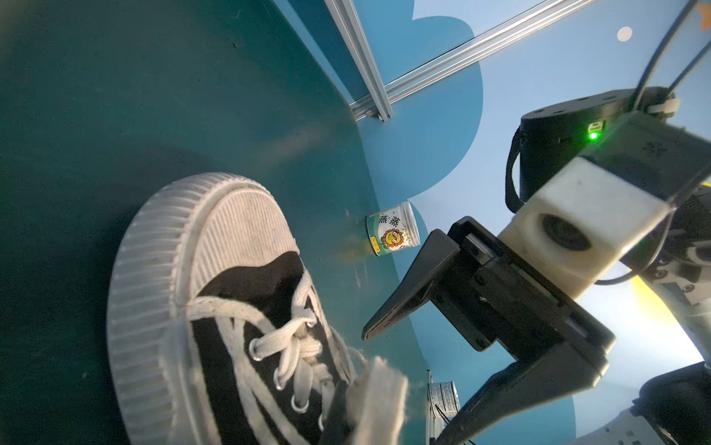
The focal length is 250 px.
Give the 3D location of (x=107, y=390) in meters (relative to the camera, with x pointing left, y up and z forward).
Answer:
(0.083, -0.048, 0.085)

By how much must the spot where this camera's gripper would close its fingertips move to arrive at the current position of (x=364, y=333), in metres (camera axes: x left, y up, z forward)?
(-0.011, -0.007, 0.073)

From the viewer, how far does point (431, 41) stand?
21.77 inches

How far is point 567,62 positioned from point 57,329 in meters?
0.85

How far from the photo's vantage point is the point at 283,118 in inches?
10.12

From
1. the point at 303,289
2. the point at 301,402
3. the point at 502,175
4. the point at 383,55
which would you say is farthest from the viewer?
the point at 502,175

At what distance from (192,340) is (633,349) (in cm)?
90.6

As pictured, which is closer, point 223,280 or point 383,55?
point 223,280

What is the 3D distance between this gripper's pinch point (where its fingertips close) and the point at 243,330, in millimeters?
45

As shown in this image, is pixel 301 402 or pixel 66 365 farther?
pixel 301 402

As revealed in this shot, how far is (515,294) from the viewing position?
14.5cm

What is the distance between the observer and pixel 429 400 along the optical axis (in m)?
0.59

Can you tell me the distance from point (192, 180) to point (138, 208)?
2.7cm

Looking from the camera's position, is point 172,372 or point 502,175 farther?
point 502,175

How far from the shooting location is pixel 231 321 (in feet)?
0.31

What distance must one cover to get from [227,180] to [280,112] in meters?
0.17

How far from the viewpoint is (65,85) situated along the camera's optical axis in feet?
0.31

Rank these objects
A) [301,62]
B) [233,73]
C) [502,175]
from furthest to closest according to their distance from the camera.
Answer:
[502,175], [301,62], [233,73]

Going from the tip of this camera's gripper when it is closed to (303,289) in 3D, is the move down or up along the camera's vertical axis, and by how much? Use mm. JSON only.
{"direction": "up", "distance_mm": 26}

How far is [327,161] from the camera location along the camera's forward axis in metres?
0.35

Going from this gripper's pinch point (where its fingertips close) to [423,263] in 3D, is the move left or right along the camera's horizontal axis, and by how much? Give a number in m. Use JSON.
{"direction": "right", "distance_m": 0.049}

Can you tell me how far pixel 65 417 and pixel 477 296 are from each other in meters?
0.20

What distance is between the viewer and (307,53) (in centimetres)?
39.9

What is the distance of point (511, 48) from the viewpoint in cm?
57.1

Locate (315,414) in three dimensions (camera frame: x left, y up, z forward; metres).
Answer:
(0.015, -0.071, 0.109)

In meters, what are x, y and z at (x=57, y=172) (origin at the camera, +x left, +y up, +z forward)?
(0.103, 0.023, 0.087)

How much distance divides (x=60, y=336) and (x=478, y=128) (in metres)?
0.73
